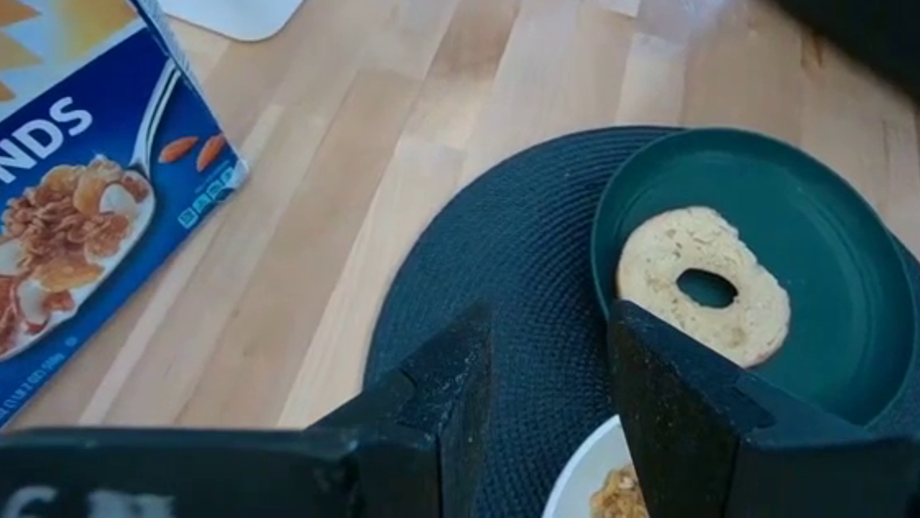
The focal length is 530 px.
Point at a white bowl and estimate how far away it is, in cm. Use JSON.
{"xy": [602, 454], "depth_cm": 24.0}
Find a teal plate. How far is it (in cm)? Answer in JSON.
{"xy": [817, 237], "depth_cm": 34.6}
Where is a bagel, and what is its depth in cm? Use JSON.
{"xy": [685, 239], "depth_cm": 32.5}
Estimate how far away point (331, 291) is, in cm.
31.3
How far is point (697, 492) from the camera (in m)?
0.068
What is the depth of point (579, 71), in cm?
40.6
